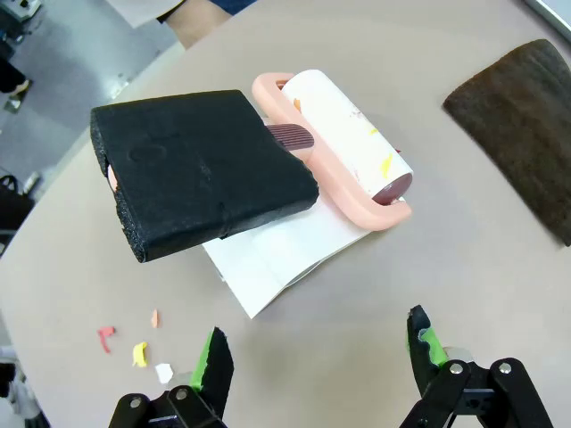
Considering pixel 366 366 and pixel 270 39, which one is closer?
pixel 366 366

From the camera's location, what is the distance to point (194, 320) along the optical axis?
9.84 inches

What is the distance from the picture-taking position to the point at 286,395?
0.742ft

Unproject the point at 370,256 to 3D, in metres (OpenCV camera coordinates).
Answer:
(0.063, 0.028, 0.234)

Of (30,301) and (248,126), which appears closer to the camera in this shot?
(248,126)

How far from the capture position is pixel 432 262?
0.737 feet

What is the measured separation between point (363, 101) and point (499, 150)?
12.3 centimetres

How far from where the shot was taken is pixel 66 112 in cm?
122.5

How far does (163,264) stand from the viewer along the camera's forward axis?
10.37 inches

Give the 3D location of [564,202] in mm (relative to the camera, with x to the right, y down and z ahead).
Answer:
(231, -13, 196)

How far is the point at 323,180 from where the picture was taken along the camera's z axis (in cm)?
18.5

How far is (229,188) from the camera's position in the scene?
0.13 m

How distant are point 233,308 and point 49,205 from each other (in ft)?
0.83

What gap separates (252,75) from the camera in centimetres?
28.1

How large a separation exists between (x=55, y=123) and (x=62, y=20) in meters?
0.88

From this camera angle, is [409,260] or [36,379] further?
[36,379]

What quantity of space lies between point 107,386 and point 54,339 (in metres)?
0.09

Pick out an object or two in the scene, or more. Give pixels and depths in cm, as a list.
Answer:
- white sheet (286, 259): 15.7 cm
- pink-handled lint roller (343, 134): 19.5 cm
- black sponge block (200, 174): 13.1 cm
